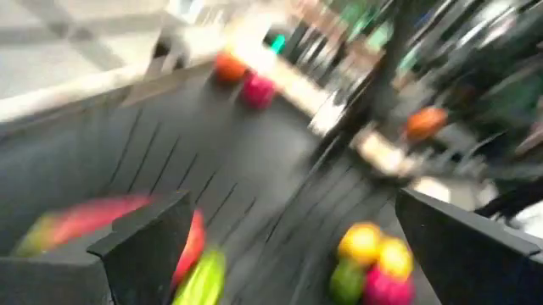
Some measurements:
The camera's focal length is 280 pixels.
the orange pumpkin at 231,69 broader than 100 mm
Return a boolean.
false
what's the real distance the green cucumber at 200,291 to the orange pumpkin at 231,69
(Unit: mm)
approximately 510 mm
